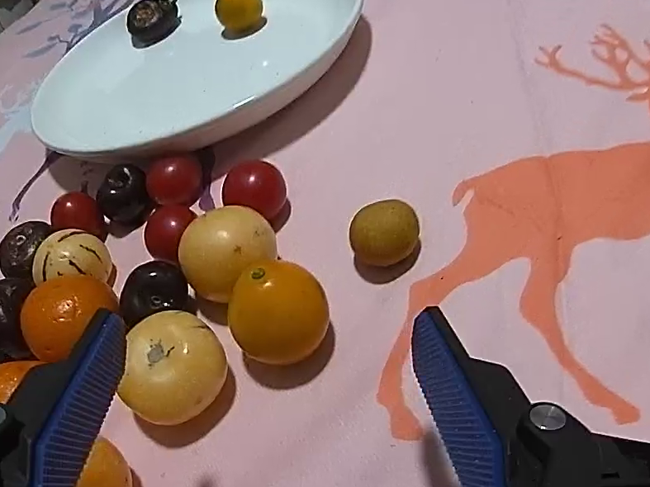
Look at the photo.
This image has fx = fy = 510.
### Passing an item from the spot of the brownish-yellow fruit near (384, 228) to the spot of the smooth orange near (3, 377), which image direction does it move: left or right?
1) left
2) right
1

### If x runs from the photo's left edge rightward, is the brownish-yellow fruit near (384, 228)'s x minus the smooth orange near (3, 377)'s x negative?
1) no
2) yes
1

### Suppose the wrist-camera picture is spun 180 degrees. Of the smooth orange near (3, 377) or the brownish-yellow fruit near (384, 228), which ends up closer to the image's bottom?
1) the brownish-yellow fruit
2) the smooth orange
1

